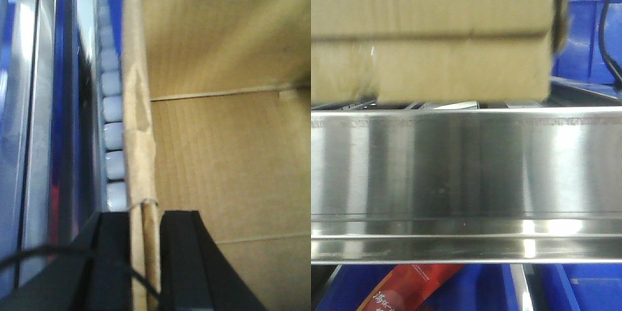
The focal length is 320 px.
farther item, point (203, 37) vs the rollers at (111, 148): The rollers at (111, 148)
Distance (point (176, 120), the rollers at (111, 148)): 0.075 m
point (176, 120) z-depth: 0.334 m
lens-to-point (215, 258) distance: 0.083 m
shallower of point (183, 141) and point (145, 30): Point (145, 30)
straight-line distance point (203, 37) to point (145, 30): 0.054 m
